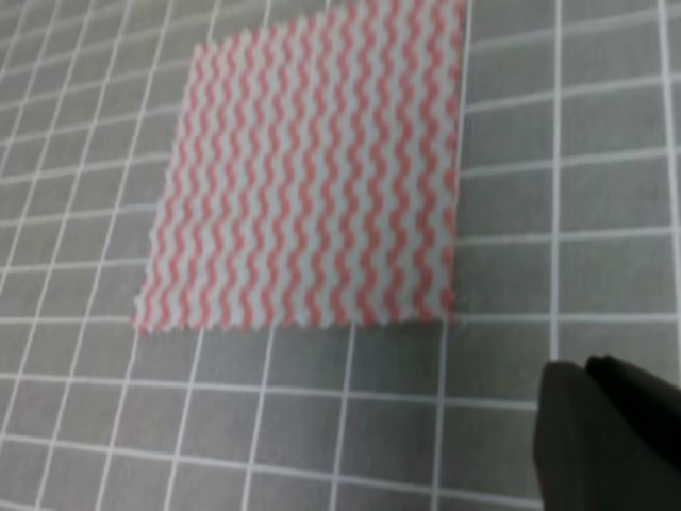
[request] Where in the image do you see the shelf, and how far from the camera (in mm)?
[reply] This image doesn't seem to have a shelf in it.
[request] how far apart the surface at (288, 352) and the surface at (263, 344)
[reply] 17 mm.
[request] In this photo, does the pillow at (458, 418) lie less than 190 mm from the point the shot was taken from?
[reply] I don't see any pillow in this image.
